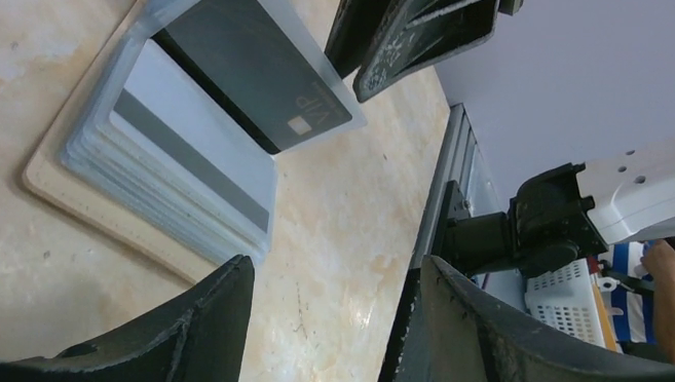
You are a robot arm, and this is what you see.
The distance between the lens and the spot at pixel 150,141 is 16.3 cm.
Relative to the camera, the spot at pixel 121,7 sits at a depth of 19.2 cm.
Measured from the camera, the spot at pixel 194,336 is 8.4 cm away.
A straight line from the spot at pixel 194,336 to the spot at pixel 150,141 would be 10.1 cm long.
The depth of the spot at pixel 22,309 is 13.2 cm.
